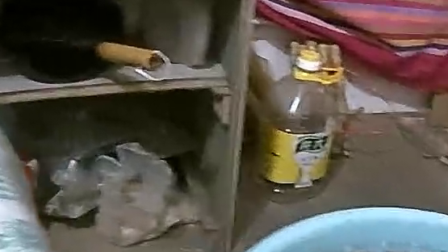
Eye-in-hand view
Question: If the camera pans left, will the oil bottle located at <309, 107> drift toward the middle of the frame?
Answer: no

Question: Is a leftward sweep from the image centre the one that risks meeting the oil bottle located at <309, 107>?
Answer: no

